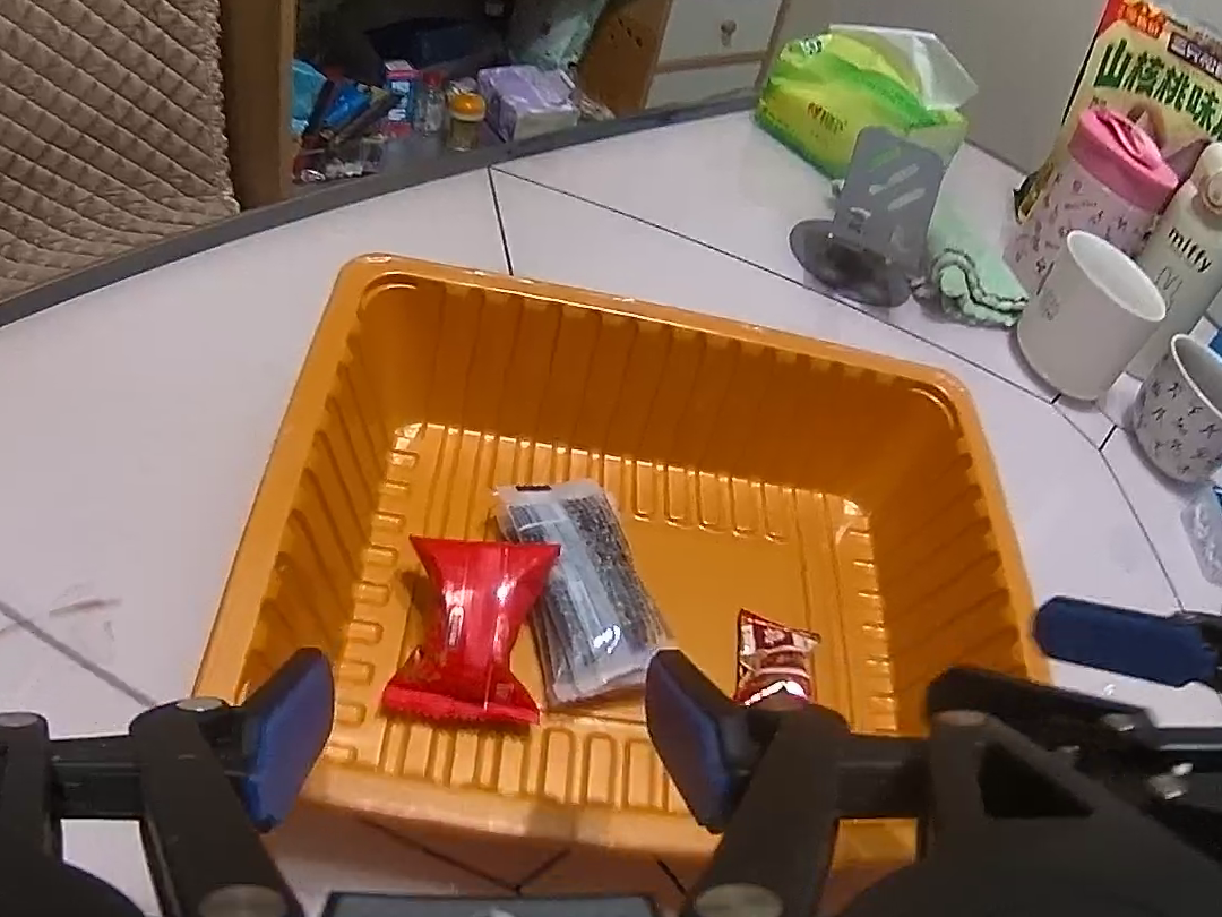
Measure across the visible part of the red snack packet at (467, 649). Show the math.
True size ≈ 6.0 cm
Edge pixels: (458, 720), (481, 541)
Size in pixels = √((481 - 458)² + (720 - 541)²) = 180 px
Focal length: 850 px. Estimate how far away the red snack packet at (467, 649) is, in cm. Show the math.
Depth = focal length · true size / size in pixels = 850 · 6.0 / 180 = 28.3 cm
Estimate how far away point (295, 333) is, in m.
0.393
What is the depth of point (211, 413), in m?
0.353
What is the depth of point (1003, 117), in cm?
103.6
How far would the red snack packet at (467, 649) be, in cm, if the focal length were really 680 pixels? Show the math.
Depth = focal length · true size / size in pixels = 680 · 6.0 / 180 = 22.7 cm
